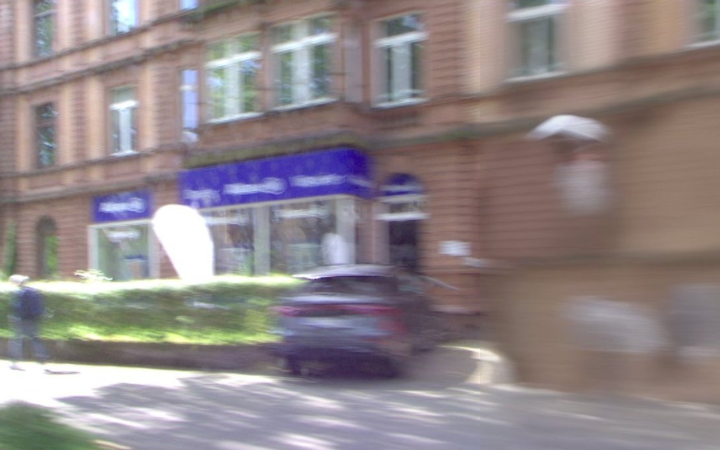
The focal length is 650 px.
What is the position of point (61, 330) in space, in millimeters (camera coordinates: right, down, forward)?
(-6193, 2065, 12632)

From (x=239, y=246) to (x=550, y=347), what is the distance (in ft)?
26.0

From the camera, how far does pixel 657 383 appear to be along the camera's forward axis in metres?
9.33

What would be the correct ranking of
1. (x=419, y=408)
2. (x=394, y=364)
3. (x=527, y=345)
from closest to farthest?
(x=419, y=408) → (x=394, y=364) → (x=527, y=345)

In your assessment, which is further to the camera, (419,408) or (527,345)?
(527,345)

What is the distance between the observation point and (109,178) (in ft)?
66.6

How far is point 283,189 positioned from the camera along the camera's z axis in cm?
1588

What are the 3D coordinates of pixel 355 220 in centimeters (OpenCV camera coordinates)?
(-15, -11, 1686)

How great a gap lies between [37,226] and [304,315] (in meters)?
16.1

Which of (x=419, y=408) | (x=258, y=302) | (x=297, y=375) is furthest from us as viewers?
(x=258, y=302)

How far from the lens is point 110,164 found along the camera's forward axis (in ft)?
66.9

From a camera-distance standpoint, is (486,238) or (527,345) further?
(486,238)

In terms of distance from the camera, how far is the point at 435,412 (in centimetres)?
732

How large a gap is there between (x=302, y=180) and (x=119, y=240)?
8.58 metres

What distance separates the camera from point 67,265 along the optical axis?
20.8 meters

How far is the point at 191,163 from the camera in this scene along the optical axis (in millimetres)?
17019

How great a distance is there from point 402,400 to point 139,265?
46.5 ft

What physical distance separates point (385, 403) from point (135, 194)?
47.0ft

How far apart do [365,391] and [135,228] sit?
1392cm

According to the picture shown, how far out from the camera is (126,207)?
19907 mm

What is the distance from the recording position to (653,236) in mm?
14964

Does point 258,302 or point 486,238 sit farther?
point 486,238

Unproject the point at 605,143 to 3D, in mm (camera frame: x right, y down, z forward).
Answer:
(5079, -1582, 14891)
